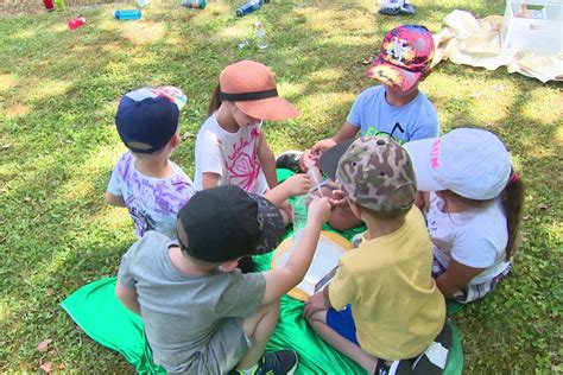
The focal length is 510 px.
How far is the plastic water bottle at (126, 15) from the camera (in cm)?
601.6
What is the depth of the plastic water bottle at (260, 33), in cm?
545.3
